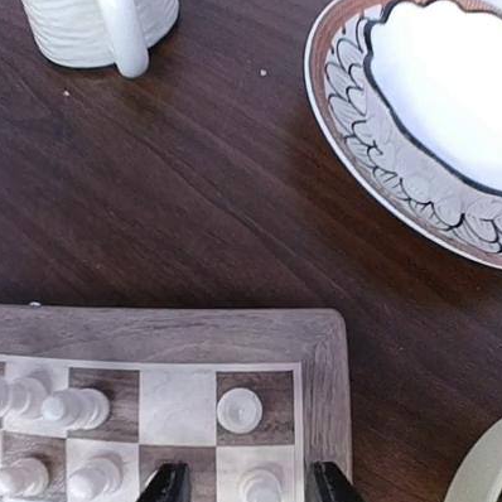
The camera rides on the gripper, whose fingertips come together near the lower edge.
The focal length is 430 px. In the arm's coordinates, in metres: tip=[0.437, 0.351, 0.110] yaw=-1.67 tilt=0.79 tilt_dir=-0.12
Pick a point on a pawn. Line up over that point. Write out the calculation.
Pawn: at (25, 478)
Spot straight below the gripper: (243, 459)
Error right in the image: about -0.082 m
Error up in the image: about -0.012 m
Image right, in the arm's axes = (cos(yaw), sin(yaw)) = (cos(-1.67), sin(-1.67)) = (-0.099, -0.995)
Image up, in the arm's axes = (-sin(yaw), cos(yaw)) = (0.995, -0.099)
Move = error right * image right + error up * image up = -0.082 * (-0.099, -0.995) + (-0.012) * (0.995, -0.099) = (-0.004, 0.083) m
New position = tip + move = (0.437, 0.351) + (-0.004, 0.083) = (0.433, 0.434) m
Length of the move = sqrt((-0.004)^2 + 0.083^2) = 0.083 m
Lined up before moving (within 0.02 m)? 0.083 >= 0.02, so no
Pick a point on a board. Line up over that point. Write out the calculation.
Board: at (252, 343)
Spot straight below the gripper: (243, 459)
Error right in the image: about 0.004 m
Error up in the image: about 0.047 m
Image right, in the arm's axes = (cos(yaw), sin(yaw)) = (cos(-1.67), sin(-1.67)) = (-0.099, -0.995)
Image up, in the arm's axes = (-sin(yaw), cos(yaw)) = (0.995, -0.099)
Move = error right * image right + error up * image up = 0.004 * (-0.099, -0.995) + 0.047 * (0.995, -0.099) = (0.046, -0.009) m
New position = tip + move = (0.437, 0.351) + (0.046, -0.009) = (0.483, 0.342) m
Length of the move = sqrt(0.046^2 + (-0.009)^2) = 0.047 m
Lined up before moving (within 0.02 m)? 0.047 >= 0.02, so no
